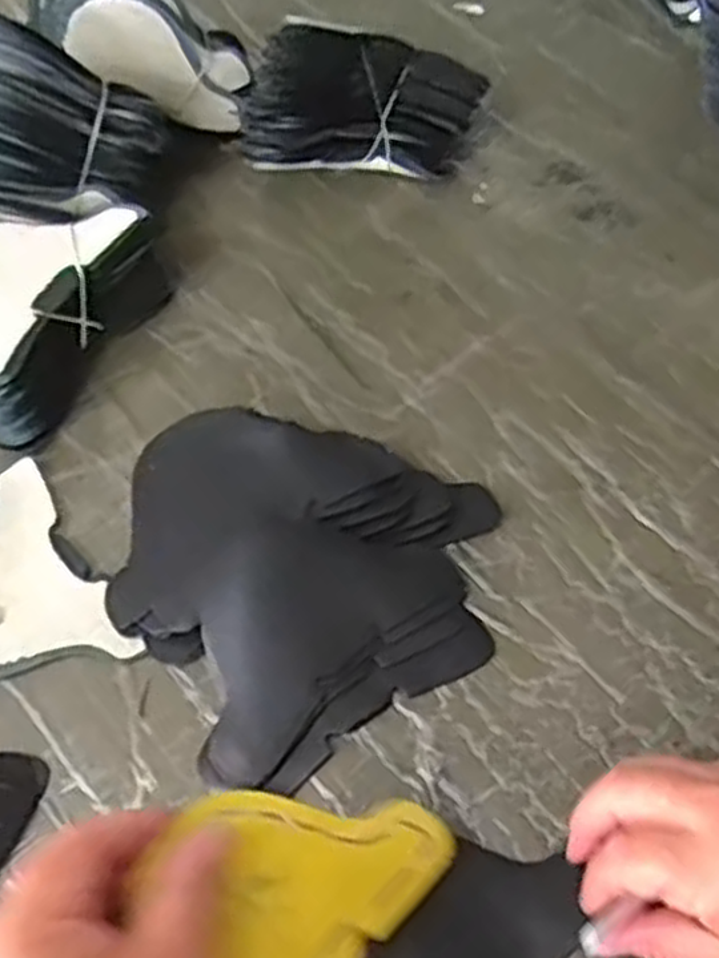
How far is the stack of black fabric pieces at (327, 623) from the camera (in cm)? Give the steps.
Endpoints: (109, 618), (480, 621)
True span: about 18.2 cm
Apparent span = sqrt((480 - 109)^2 + (621 - 618)^2) = 371 px
Focal length: about 930 px
Depth = focal length * true span / apparent span = 930 * 18.2 / 371 = 45.6 cm
